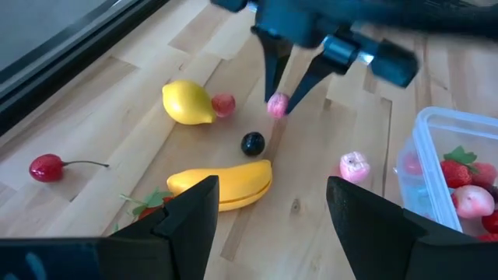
Input: After a horizontal flip of the picture, would the red strawberry at pixel 457,173 sit further to the left or right than the cherry at pixel 47,164?
Output: left
Input: If you numbered the cherry at pixel 47,164 and the banana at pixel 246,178 from left to right, which would get number 1: the banana or the cherry at pixel 47,164?
Output: the cherry
Input: If this shot were printed on clear film and looked at from the front, would the red strawberry at pixel 457,173 appear on the right or left of the banana?
Output: right
